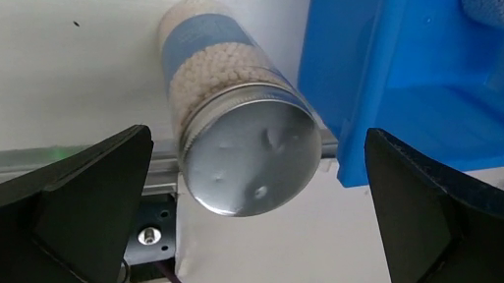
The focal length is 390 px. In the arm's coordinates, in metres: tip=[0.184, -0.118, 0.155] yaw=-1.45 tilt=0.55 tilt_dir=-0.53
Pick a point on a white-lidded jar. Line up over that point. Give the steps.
White-lidded jar: at (248, 133)
Where the gripper would land: (255, 135)
Gap right in the picture: about -0.004 m
Gap up in the picture: about 0.005 m
Picture right, in the arm's axes = (cos(yaw), sin(yaw)) = (cos(-1.45), sin(-1.45)) = (0.121, -0.993)
Picture up, in the arm's axes = (-sin(yaw), cos(yaw)) = (0.993, 0.121)
Move = gap right * picture right + gap up * picture up = -0.004 * (0.121, -0.993) + 0.005 * (0.993, 0.121) = (0.004, 0.005) m
New position = tip + move = (0.184, -0.118) + (0.004, 0.005) = (0.188, -0.113) m
Length of the move = sqrt(0.004^2 + 0.005^2) = 0.006 m
Lined up before moving (within 0.02 m)? 0.006 < 0.02, so yes
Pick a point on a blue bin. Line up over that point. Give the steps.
Blue bin: at (367, 17)
Where the gripper would land: (255, 135)
Gap right in the picture: about 0.084 m
Gap up in the picture: about 0.024 m
Picture right, in the arm's axes = (cos(yaw), sin(yaw)) = (cos(-1.45), sin(-1.45)) = (0.121, -0.993)
Picture up, in the arm's axes = (-sin(yaw), cos(yaw)) = (0.993, 0.121)
Move = gap right * picture right + gap up * picture up = 0.084 * (0.121, -0.993) + 0.024 * (0.993, 0.121) = (0.034, -0.081) m
New position = tip + move = (0.184, -0.118) + (0.034, -0.081) = (0.218, -0.199) m
Length of the move = sqrt(0.034^2 + (-0.081)^2) = 0.088 m
Lined up before moving (within 0.02 m)? 0.088 >= 0.02, so no
